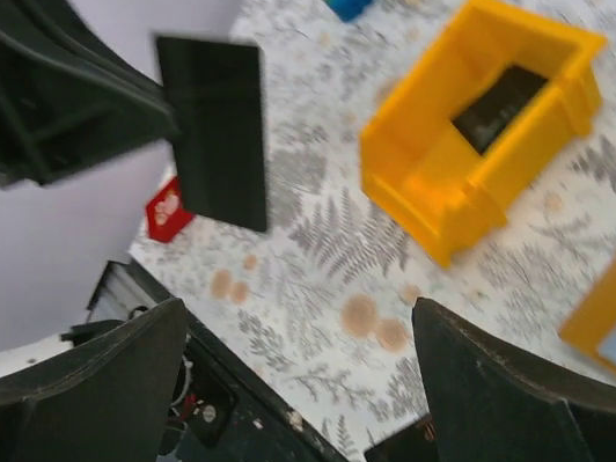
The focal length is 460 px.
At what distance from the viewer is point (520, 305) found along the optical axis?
1.123ft

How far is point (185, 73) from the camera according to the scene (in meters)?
0.192

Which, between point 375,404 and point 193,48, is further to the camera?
point 375,404

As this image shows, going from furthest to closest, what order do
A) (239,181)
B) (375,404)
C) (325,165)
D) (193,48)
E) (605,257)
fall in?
(325,165), (375,404), (605,257), (239,181), (193,48)

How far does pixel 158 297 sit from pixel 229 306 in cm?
17.0

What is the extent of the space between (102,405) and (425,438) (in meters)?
0.328

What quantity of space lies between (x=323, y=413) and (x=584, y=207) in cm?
28.1

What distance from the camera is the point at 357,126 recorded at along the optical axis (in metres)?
0.508

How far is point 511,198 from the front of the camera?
36.2 cm

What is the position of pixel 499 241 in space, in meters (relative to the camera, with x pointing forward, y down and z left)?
(0.368, 0.009, -0.155)

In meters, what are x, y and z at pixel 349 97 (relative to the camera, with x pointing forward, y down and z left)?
(0.530, -0.153, -0.047)

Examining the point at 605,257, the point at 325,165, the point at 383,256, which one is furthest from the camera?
the point at 325,165

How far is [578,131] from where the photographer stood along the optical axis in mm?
336

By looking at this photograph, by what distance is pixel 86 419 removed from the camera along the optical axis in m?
0.080

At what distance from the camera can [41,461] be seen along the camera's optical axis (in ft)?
0.217

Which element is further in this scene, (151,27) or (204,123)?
(151,27)

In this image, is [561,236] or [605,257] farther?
[561,236]

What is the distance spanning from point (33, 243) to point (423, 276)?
23.61 inches

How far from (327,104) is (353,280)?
226 millimetres

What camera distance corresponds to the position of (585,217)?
0.333 meters

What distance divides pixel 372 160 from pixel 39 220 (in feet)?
1.788

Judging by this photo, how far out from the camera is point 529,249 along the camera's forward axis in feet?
1.152

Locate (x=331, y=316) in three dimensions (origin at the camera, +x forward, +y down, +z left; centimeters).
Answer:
(45.1, 8.6, -2.4)
